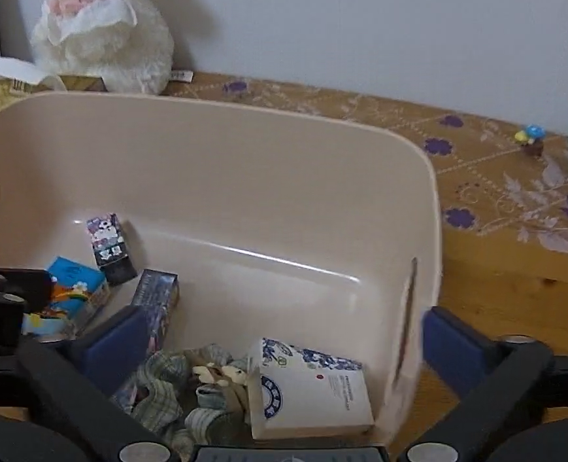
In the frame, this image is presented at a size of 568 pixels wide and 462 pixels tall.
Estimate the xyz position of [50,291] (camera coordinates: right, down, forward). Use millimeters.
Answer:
(-104, 28, 200)

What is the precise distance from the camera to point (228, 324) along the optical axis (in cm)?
32.0

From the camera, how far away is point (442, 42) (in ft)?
1.563

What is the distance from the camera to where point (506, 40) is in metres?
0.450

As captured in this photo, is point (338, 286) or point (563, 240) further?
point (563, 240)

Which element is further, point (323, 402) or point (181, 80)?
point (181, 80)

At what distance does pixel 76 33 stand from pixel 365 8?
305 millimetres

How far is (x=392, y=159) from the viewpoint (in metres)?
0.275

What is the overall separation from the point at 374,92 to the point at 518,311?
0.318 metres

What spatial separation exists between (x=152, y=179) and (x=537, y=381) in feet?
1.019

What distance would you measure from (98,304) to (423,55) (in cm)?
41.0

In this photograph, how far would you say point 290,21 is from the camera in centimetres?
51.5

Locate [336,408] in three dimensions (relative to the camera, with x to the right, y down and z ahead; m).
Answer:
(0.025, 0.088, 0.228)

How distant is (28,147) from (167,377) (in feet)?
0.694

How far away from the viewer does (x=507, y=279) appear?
34.7cm

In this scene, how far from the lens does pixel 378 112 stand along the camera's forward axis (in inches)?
20.43

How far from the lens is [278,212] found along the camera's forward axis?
33.3cm

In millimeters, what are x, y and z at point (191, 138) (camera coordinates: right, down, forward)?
(-61, -61, 314)

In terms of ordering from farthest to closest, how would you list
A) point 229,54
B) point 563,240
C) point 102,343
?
point 229,54 → point 563,240 → point 102,343

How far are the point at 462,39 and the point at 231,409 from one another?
1.420 ft

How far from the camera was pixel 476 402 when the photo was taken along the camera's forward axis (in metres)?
0.072

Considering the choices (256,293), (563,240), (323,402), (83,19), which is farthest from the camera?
(83,19)
